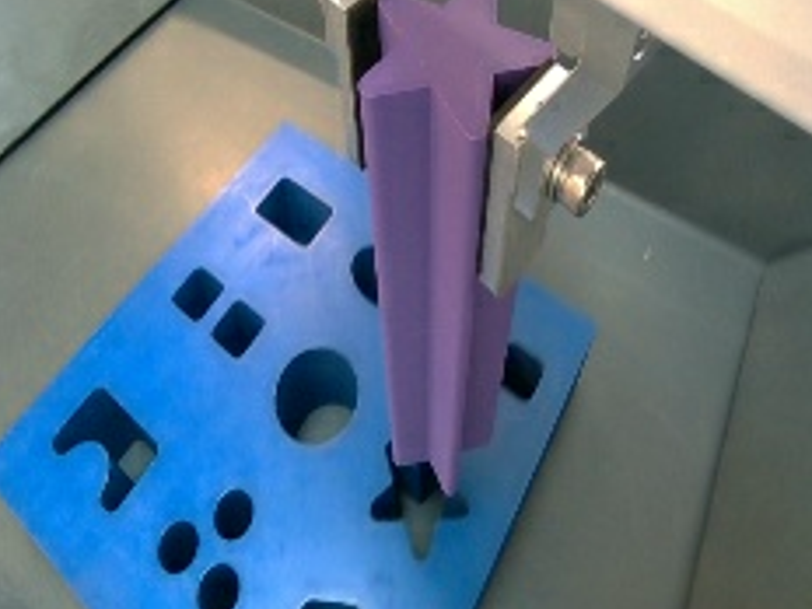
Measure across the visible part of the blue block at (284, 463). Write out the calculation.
True size ≈ 23.0 cm
Edge pixels: (93, 337), (482, 593)
Apparent size = √((482 − 93)² + (593 − 337)²) = 466 px
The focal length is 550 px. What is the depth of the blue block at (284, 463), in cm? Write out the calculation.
Distance = focal length × true size / apparent size = 550 × 23.0 / 466 = 27.1 cm
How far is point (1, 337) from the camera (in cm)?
36.2
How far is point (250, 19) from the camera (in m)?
0.516
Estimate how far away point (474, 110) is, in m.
0.107
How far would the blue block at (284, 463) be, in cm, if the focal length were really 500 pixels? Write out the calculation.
Distance = focal length × true size / apparent size = 500 × 23.0 / 466 = 24.7 cm
